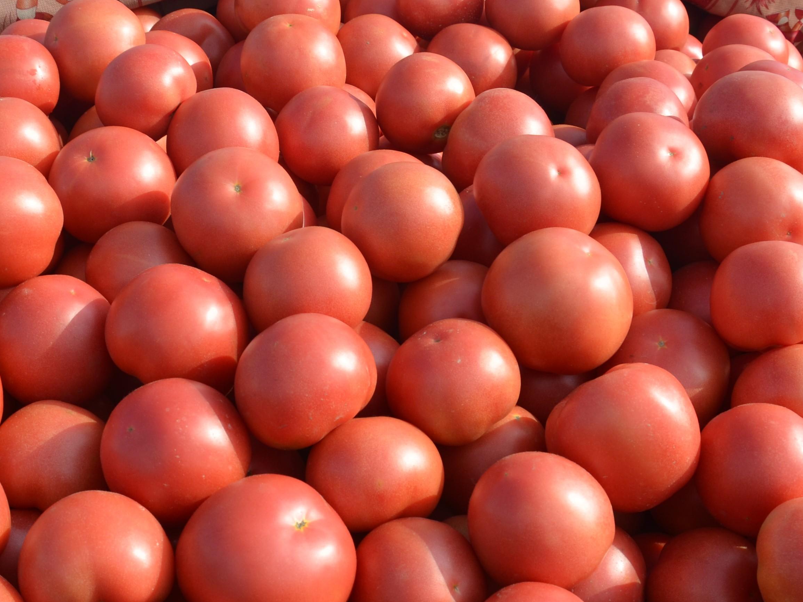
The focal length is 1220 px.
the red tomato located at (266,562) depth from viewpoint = 56 centimetres
